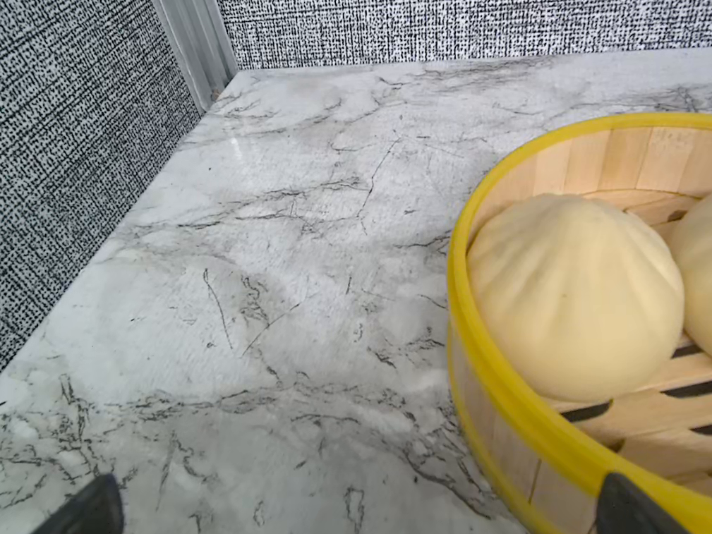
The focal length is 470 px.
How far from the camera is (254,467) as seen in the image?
0.195m

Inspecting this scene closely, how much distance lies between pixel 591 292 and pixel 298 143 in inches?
9.36

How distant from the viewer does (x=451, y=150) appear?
302mm

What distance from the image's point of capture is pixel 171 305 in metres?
0.257

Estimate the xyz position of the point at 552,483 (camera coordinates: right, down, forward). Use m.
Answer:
(0.053, 0.055, 0.135)

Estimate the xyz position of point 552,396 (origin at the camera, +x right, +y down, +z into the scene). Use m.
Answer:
(0.065, 0.040, 0.163)

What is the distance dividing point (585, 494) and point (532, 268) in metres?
0.063

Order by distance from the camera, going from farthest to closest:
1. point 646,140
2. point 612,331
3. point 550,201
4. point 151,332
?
point 151,332 > point 646,140 > point 550,201 > point 612,331

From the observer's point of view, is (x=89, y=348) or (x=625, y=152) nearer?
(x=625, y=152)

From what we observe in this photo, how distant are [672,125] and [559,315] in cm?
10.1

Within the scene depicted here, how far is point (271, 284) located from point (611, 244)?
162 mm

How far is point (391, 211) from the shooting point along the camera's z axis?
276mm

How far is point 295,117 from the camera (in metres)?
0.367

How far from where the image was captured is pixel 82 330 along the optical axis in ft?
0.852

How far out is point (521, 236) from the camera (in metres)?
0.162

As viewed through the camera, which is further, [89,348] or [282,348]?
[89,348]

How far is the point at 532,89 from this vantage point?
0.335 m
